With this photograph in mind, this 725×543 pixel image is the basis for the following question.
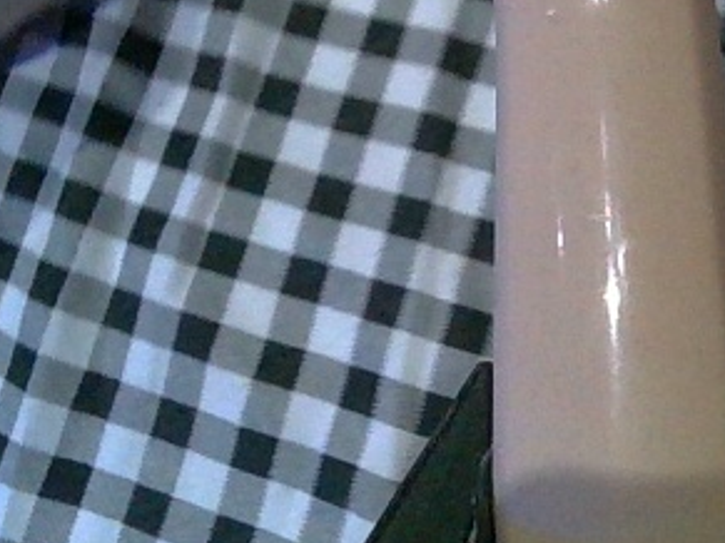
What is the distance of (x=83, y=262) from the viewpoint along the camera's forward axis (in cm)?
27.0

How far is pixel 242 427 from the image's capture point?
0.252 meters

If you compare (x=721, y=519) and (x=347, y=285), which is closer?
(x=721, y=519)

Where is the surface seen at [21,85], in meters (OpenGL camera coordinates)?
(-0.092, 0.051, -0.286)

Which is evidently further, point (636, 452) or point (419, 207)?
point (419, 207)

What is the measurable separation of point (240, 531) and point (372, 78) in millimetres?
114

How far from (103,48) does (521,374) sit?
217mm

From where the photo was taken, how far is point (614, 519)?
3.04 inches

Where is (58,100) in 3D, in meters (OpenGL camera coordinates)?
(-0.081, 0.046, -0.279)

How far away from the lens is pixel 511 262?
0.090 meters

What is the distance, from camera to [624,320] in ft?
0.268

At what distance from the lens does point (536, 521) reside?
0.264ft

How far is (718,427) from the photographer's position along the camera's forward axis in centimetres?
7.9

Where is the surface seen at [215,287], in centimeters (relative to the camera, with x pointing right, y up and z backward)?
(-3.5, -0.4, -25.7)

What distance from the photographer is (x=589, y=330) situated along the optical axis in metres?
0.083

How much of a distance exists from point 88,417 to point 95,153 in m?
0.068

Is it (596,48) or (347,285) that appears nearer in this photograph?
(596,48)

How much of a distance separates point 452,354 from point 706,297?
0.156 meters

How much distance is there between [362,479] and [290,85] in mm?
98

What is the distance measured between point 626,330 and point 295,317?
173 millimetres

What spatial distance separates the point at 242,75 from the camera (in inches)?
10.19
